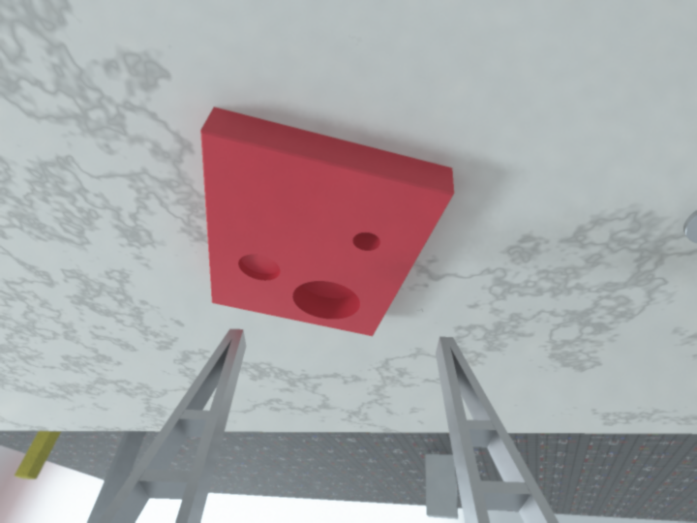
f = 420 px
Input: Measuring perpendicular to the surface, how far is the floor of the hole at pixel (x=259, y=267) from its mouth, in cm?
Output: 0.3 centimetres
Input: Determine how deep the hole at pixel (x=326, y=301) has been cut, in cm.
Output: 1.0 centimetres
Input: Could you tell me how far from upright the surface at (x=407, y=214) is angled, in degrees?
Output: 90 degrees
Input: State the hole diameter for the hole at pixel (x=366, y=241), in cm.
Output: 0.9 centimetres
